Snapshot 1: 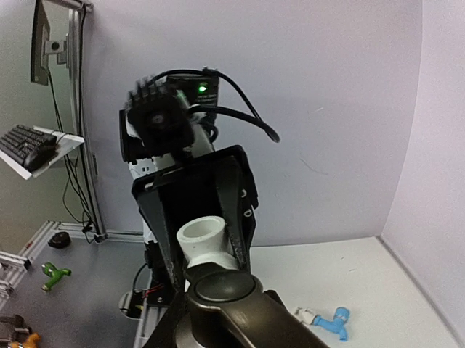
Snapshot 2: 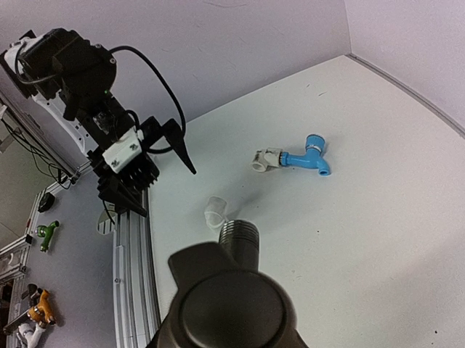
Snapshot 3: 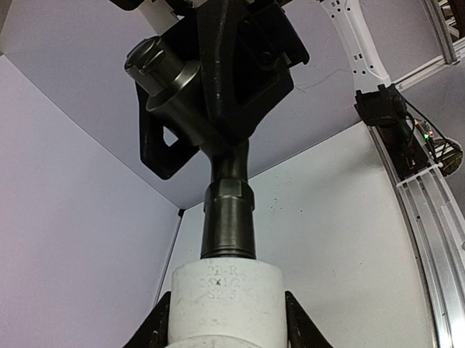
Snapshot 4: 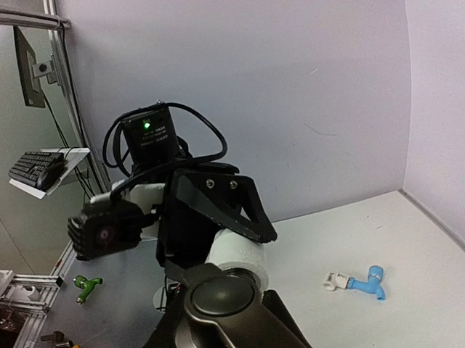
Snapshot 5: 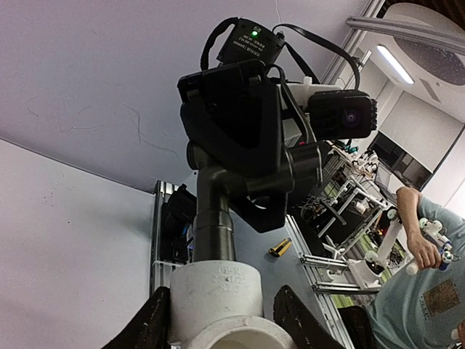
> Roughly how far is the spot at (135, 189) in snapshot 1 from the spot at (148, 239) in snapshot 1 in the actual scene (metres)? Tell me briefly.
Close to 0.391 m.
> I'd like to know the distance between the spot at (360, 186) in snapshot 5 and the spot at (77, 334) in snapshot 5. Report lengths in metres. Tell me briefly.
Straight line: 2.019 m.
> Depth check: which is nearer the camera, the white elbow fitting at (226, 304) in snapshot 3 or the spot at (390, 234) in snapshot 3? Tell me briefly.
Should be the white elbow fitting at (226, 304) in snapshot 3.
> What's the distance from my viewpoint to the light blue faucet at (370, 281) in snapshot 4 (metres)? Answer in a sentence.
It's about 0.478 m away.
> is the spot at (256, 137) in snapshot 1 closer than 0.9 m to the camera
yes
